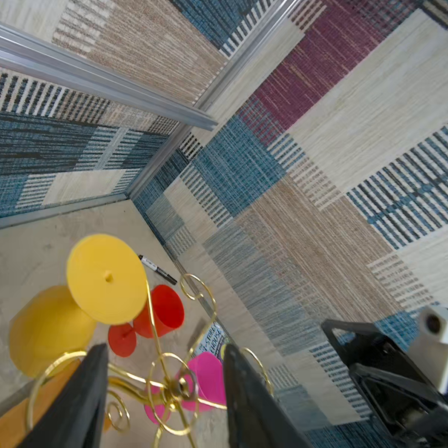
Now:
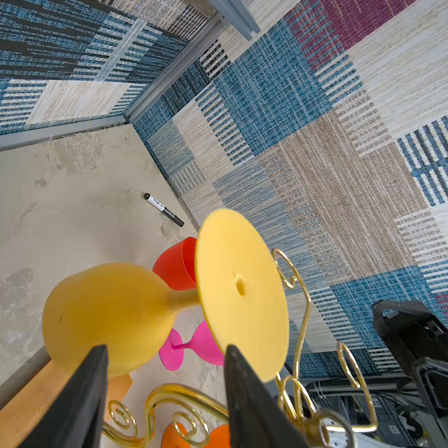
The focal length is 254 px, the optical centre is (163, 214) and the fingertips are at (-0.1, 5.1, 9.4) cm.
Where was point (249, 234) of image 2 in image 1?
[118, 246]
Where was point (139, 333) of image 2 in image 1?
[60, 324]
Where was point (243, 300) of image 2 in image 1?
[110, 285]
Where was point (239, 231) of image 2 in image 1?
[110, 245]
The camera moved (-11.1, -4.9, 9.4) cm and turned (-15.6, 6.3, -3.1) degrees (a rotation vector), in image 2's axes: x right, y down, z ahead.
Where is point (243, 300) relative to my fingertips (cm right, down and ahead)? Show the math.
Match in image 1: (110, 285)
Lens distortion: small
Corrected for the turn = (110, 285) rotated by (15.6, -6.3, 3.1) degrees = (80, 211)
Disparity in x = 80 - 243 = -163 px
Pixels from centre = 80 - 163 = -83 px
Depth = (focal length * move right - pixels from centre * move ahead) / disparity = (254 * (-11.1) - (-83) * 9.4) / (-163) = (-2819.4 - (-780.2)) / (-163) = -2039.2 / (-163) = 12.5 cm
Right of the camera: about 3.9 cm
Down from the camera: about 4.0 cm
Offset = (right, down, depth) - fingertips = (3.9, 4.0, 12.5) - (-0.1, 5.1, 9.4) = (4.0, -1.1, 3.1) cm
Between the fingers? no
